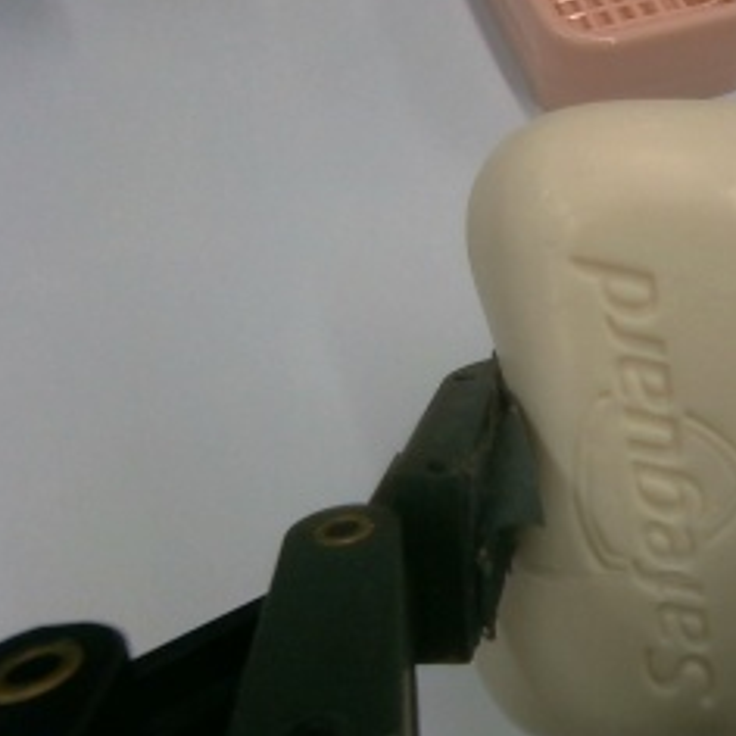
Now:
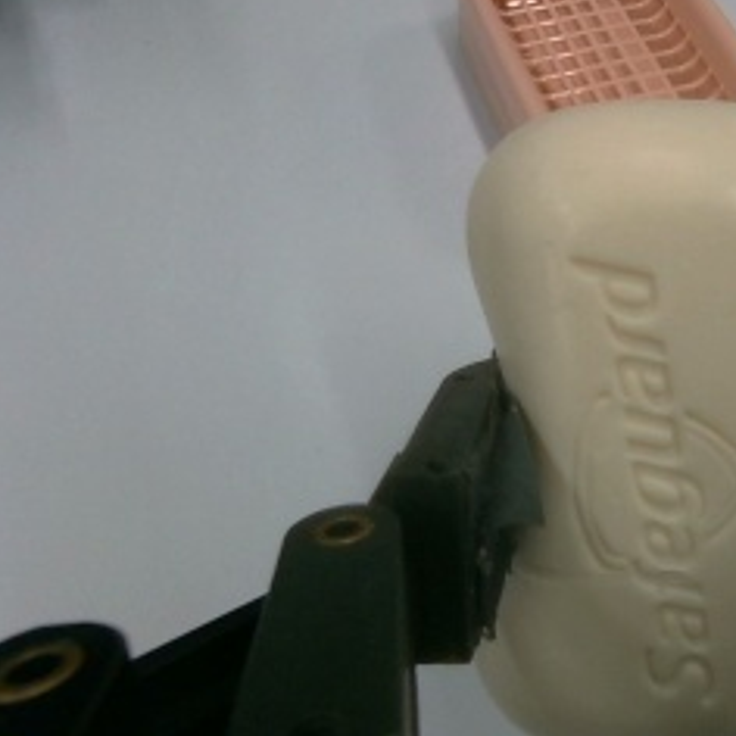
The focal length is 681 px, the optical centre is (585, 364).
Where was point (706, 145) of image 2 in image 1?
moved
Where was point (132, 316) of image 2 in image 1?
[145, 213]
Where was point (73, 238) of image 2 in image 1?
[85, 141]
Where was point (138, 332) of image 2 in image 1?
[152, 227]
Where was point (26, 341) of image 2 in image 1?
[43, 236]
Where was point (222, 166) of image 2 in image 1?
[230, 74]
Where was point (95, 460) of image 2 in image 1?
[113, 345]
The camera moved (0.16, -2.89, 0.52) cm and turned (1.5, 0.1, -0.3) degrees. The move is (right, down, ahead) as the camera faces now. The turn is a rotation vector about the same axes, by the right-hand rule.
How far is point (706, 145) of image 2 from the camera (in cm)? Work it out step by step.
Match in image 1: it moved, so can't triangulate
Estimated depth ≈ 8.2 cm
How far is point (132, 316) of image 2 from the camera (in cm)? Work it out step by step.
Match in image 1: (145, 213)
Lens distortion: small
Without the rotation = (145, 213) rotated by (-1.5, -0.1, 0.3) degrees = (146, 229)
Parallax in y = 229 − 316 = -87 px
Pixels from centre = 229 − 364 = -135 px
Depth = (focal length × move down − pixels from centre × move ahead) / parallax = (681 × (-2.89) − (-135) × 0.52) / (-87) = (-1968.09 − (-70.2)) / (-87) = -1897.89 / (-87) = 21.8 cm
